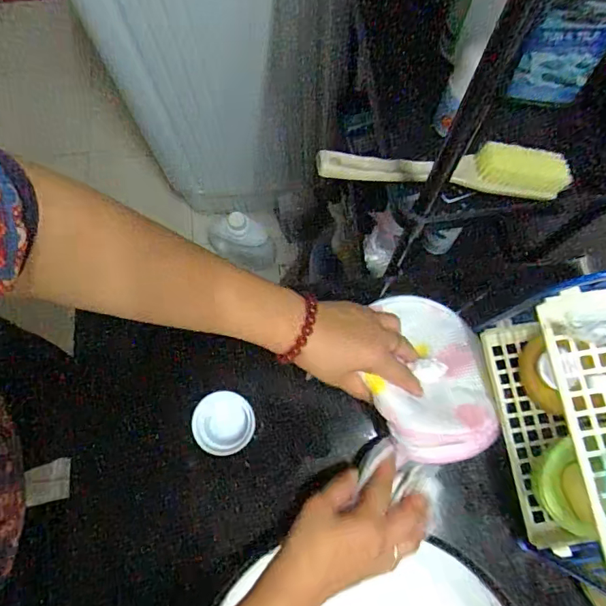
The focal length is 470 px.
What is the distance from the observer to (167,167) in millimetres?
1079

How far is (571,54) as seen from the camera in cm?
38.6

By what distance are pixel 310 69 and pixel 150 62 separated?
0.283 m

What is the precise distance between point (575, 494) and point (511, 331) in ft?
0.524

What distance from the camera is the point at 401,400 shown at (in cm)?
43.9

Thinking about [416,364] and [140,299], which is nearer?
[140,299]

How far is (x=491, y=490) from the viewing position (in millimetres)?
473

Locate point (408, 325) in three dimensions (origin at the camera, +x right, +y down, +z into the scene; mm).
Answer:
(112, 23, 495)

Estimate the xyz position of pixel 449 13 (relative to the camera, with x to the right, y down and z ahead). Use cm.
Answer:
(22.4, -44.0, 71.1)

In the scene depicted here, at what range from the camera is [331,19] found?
697 millimetres

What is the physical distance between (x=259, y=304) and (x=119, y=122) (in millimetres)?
780

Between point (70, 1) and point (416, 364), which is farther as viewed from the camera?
point (70, 1)

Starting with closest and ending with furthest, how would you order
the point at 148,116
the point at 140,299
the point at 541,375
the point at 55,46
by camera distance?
the point at 140,299 < the point at 541,375 < the point at 55,46 < the point at 148,116

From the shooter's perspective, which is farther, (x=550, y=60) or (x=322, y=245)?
(x=322, y=245)

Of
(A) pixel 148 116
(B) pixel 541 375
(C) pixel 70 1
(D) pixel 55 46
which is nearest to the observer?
(B) pixel 541 375

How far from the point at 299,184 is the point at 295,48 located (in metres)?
0.283

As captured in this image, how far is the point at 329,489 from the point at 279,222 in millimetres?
729

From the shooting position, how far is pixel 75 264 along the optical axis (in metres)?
0.320

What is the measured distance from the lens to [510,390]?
0.479m

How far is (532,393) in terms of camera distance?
0.461 metres

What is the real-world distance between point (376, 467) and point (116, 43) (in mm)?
782

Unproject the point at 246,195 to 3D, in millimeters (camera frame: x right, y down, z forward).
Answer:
(-136, -260, 1133)

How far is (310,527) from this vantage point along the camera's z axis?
1.256ft
